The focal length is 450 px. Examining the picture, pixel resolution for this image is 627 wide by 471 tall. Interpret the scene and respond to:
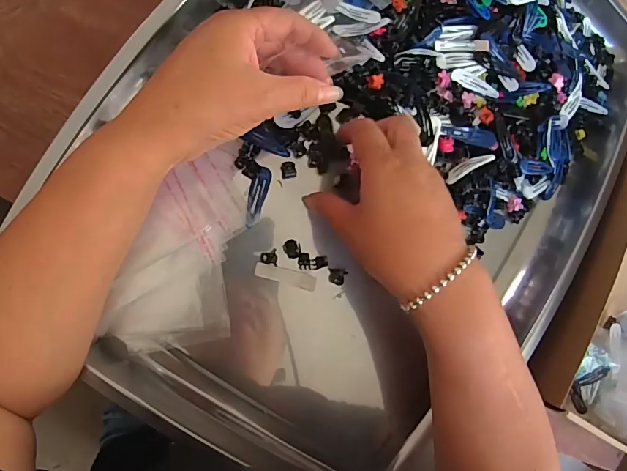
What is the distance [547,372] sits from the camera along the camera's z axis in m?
0.326

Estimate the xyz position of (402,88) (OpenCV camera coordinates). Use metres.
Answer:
(0.071, -0.115, 0.337)

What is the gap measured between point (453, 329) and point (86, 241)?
0.212 metres

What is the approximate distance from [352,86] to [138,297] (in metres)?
0.225

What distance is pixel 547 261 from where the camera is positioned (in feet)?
1.247

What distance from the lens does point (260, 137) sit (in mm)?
323

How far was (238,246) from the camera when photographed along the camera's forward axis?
710mm

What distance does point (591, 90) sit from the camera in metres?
0.385

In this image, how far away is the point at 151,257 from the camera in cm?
30.4

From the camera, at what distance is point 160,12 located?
10.66 inches

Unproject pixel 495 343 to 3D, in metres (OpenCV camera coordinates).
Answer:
(0.113, 0.065, 0.257)

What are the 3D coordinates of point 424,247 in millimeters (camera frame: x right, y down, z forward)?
(64, 7, 256)

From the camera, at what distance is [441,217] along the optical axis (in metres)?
0.267

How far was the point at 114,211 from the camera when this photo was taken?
22.1 cm
